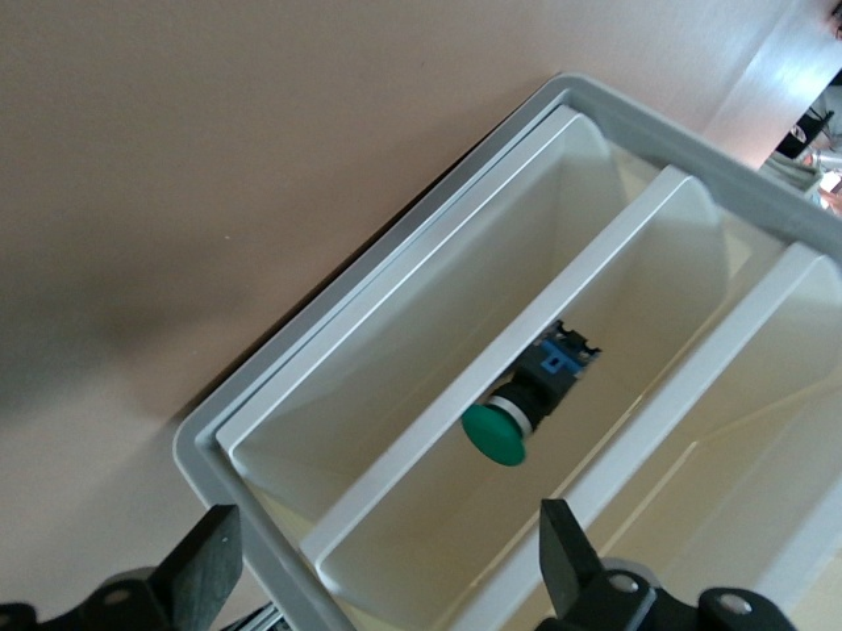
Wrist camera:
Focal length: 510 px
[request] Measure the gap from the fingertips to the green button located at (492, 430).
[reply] About 0.108 m.
